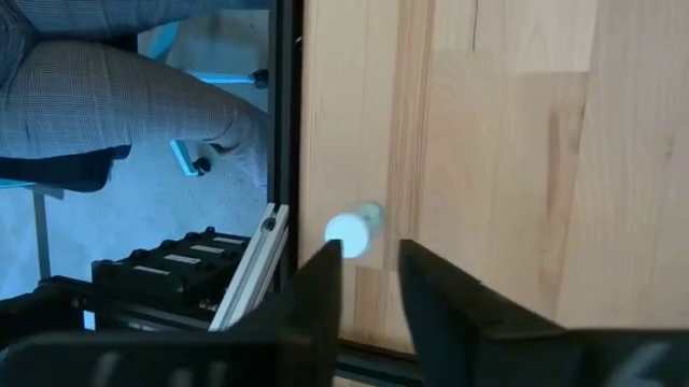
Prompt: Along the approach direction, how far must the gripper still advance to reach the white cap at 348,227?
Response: 88mm

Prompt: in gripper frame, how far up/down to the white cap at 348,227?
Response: down by 35mm

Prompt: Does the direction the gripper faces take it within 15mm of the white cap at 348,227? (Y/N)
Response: N

